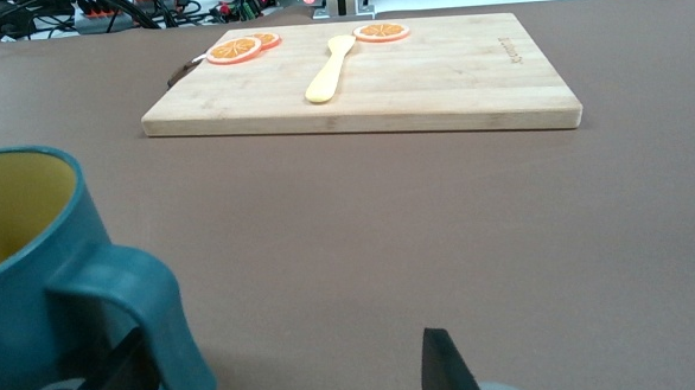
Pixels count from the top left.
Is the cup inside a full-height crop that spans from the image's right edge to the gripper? no
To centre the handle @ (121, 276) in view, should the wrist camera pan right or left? left
